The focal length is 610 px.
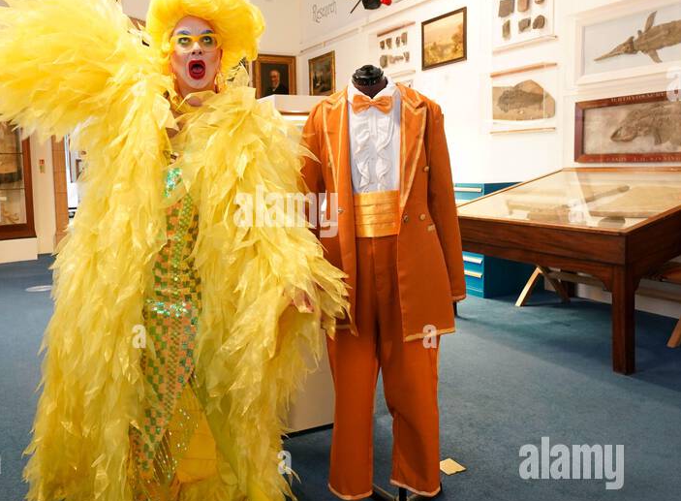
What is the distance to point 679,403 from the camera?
336 centimetres

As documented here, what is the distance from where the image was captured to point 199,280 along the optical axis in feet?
6.49

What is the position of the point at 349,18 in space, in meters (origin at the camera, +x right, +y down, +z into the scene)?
(0.09, -3.35, 8.92)

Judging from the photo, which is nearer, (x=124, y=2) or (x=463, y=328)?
(x=463, y=328)

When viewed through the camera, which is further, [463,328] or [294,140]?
[463,328]

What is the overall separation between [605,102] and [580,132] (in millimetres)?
341

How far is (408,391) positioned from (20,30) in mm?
1651

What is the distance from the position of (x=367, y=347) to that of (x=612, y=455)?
142 cm

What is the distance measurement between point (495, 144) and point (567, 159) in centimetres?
98

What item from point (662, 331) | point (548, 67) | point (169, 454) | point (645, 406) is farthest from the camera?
point (548, 67)

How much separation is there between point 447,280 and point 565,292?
4017mm

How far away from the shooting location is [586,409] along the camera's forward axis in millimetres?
3275

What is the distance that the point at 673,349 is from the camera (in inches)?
168

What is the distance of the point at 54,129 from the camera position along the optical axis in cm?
186

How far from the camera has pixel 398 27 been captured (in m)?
7.88

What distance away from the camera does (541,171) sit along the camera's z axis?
611 cm

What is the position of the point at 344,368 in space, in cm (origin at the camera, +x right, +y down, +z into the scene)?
(1, 40, 205)

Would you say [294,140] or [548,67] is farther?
[548,67]

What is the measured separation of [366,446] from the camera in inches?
81.9

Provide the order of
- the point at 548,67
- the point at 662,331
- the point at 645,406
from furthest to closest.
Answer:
the point at 548,67 > the point at 662,331 > the point at 645,406

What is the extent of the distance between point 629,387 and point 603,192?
5.49 ft

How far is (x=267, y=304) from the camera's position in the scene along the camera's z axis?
1797 mm

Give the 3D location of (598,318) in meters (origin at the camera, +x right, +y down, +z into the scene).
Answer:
(2.04, 0.55, 5.09)
